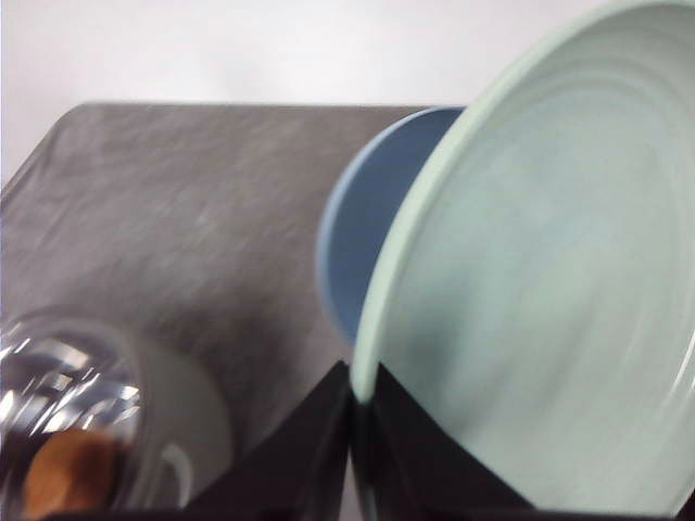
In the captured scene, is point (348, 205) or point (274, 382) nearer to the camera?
point (348, 205)

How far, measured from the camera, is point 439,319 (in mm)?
138

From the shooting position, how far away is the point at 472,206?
0.134 meters

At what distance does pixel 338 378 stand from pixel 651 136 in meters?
0.127

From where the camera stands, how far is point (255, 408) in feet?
1.522

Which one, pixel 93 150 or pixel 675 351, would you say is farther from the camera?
pixel 93 150

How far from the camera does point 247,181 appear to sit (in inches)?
25.01

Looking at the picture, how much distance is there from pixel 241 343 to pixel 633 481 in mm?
387

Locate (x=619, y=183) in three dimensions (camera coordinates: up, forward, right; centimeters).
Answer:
(2.5, 16.1, 8.6)

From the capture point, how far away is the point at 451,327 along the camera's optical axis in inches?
5.62

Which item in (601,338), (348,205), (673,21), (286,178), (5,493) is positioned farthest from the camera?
(286,178)

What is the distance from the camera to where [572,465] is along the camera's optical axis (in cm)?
18.2

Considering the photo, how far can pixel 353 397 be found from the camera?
10.6 cm

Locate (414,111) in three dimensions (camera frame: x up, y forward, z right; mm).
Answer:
(183, 606, 71)

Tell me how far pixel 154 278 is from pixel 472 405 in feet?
1.708

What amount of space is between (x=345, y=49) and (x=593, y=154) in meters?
0.489

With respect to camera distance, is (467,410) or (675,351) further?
(675,351)

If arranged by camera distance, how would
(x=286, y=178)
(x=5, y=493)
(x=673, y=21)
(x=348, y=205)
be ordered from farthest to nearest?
(x=286, y=178) > (x=5, y=493) > (x=348, y=205) > (x=673, y=21)

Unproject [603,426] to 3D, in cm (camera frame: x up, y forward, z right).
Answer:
(-6.4, 18.9, 9.4)

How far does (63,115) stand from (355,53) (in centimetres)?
62.1

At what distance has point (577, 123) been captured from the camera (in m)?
0.142

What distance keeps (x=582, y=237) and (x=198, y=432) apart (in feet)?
1.046

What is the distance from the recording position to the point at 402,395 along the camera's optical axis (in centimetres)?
10.4
